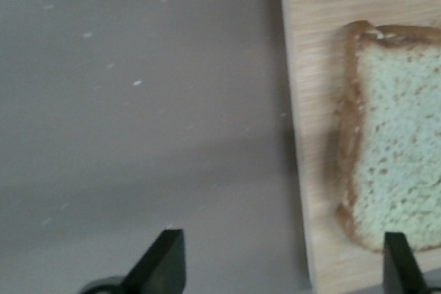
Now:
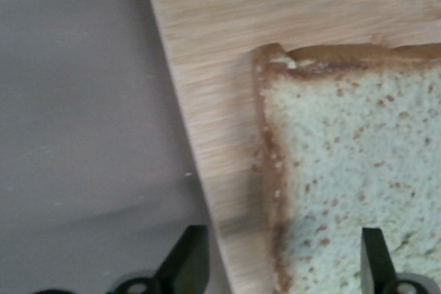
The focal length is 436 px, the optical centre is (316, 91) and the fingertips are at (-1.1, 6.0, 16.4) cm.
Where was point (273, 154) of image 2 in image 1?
[358, 99]
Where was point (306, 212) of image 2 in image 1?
[374, 146]
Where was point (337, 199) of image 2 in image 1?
[397, 139]
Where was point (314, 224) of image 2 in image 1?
[378, 157]
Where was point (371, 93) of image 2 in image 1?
[431, 62]
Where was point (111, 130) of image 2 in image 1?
[236, 76]
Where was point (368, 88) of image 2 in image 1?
[429, 58]
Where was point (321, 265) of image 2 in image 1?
[379, 189]
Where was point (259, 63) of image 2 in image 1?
[357, 33]
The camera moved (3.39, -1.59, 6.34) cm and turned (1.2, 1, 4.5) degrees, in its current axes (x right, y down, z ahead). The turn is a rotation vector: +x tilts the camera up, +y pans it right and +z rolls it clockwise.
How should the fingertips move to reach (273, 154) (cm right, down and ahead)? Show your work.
Same point in image 1: (358, 99)
Lens distortion: small
Without the rotation = (358, 99) rotated by (-1.2, -1, -4.5) degrees = (351, 105)
Disparity in x = 351 - 273 = 78 px
Pixels from centre = 351 - 316 = 35 px
Depth = (focal length · move right - pixels from centre · move ahead) / disparity = (436 · 3.39 - 35 · 6.34) / 78 = (1478.04 - 221.9) / 78 = 1256.14 / 78 = 16.1 cm
Right of the camera = (x - centre x) · depth / focal length = (273 - 316) · 16.1 / 436 = -1.6 cm
Down from the camera = (y - centre y) · depth / focal length = (154 - 91) · 16.1 / 436 = 2.3 cm
Offset = (right, down, depth) - fingertips = (-1.6, 2.3, 16.1) - (-1.1, 6.0, 16.4) = (-0.5, -3.7, -0.3) cm
Between the fingers? no
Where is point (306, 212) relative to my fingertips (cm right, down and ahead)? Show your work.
Same point in image 1: (374, 146)
Lens distortion: small
Without the rotation = (374, 146) rotated by (-1.2, -1, -4.5) degrees = (371, 151)
Disparity in x = 371 - 306 = 65 px
Pixels from centre = 371 - 316 = 55 px
Depth = (focal length · move right - pixels from centre · move ahead) / disparity = (436 · 3.39 - 55 · 6.34) / 65 = (1478.04 - 348.7) / 65 = 1129.34 / 65 = 17.4 cm
Right of the camera = (x - centre x) · depth / focal length = (306 - 316) · 17.4 / 436 = -0.4 cm
Down from the camera = (y - centre y) · depth / focal length = (212 - 91) · 17.4 / 436 = 4.8 cm
Offset = (right, down, depth) - fingertips = (-0.4, 4.8, 17.4) - (-1.1, 6.0, 16.4) = (0.7, -1.2, 1.0) cm
Between the fingers? maybe
